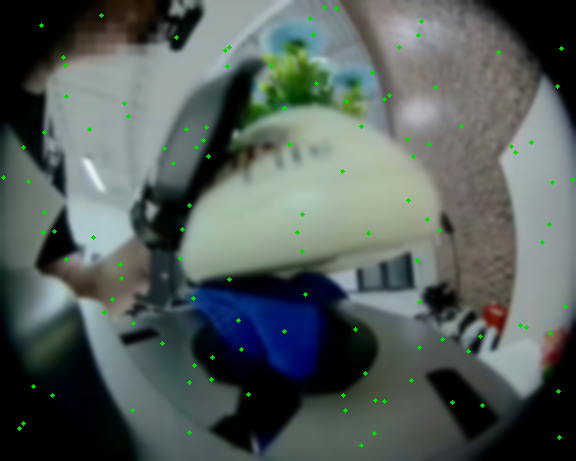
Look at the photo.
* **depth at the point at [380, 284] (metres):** 4.04
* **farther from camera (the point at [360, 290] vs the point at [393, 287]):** point at [360, 290]
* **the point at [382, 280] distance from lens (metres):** 4.03
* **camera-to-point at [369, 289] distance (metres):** 4.22
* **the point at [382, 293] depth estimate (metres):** 3.75
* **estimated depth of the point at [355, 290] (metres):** 4.44
